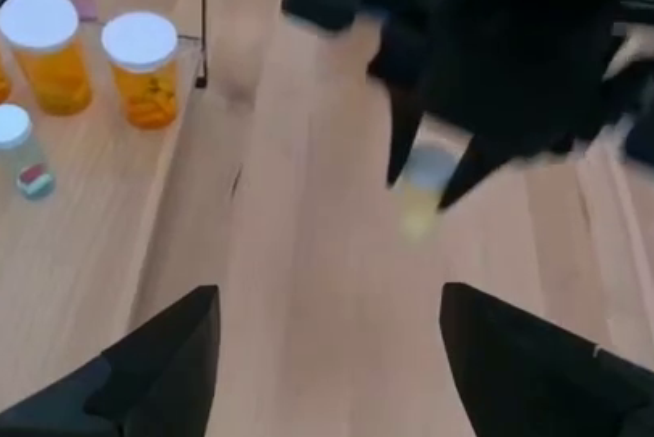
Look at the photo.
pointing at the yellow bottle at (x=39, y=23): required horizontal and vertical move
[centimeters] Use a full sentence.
To line the gripper up with the yellow bottle at (x=39, y=23), it should move 16.5 centimetres to the left and 5.6 centimetres up.
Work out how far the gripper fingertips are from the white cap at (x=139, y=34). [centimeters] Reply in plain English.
Straight-line range from the fingertips to the white cap at (x=139, y=34): 27.1 centimetres.
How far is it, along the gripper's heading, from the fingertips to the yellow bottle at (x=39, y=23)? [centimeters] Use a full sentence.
The forward offset of the yellow bottle at (x=39, y=23) from the gripper's fingertips along the tool axis is 23.9 centimetres.
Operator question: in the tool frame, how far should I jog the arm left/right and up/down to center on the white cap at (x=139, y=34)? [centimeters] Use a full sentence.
It's 10.6 centimetres to the left and 4.9 centimetres up in the gripper's frame.
